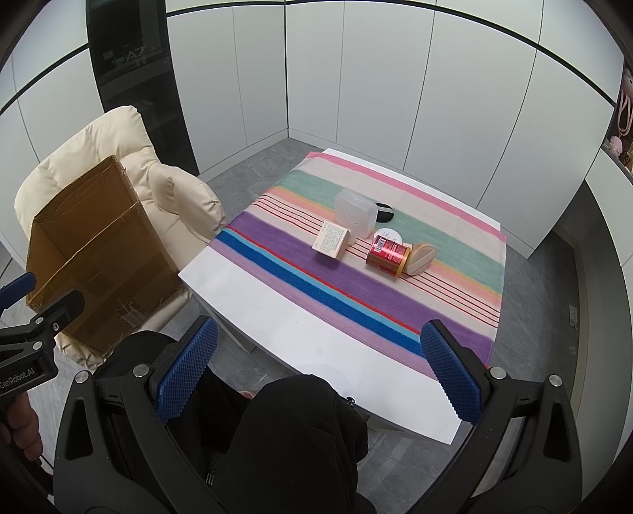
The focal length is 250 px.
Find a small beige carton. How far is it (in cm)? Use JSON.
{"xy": [332, 239], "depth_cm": 39.3}
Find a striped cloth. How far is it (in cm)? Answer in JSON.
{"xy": [355, 276], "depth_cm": 41.6}
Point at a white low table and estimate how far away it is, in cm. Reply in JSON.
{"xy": [285, 316], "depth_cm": 36.9}
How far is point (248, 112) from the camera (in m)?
1.289
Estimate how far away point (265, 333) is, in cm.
35.0
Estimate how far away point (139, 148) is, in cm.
53.1
